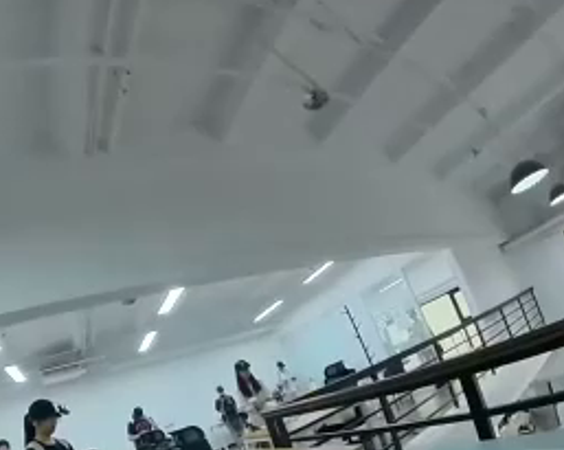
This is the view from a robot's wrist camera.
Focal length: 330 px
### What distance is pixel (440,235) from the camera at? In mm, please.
Looks like 5130 millimeters.

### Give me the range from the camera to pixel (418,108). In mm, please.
It's about 4793 millimeters away.

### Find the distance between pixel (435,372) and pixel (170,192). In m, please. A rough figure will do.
About 2.37 meters apart.

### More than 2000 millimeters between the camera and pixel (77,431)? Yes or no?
Yes

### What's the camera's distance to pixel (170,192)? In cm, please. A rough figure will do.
About 279 centimeters.

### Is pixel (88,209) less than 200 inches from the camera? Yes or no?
Yes

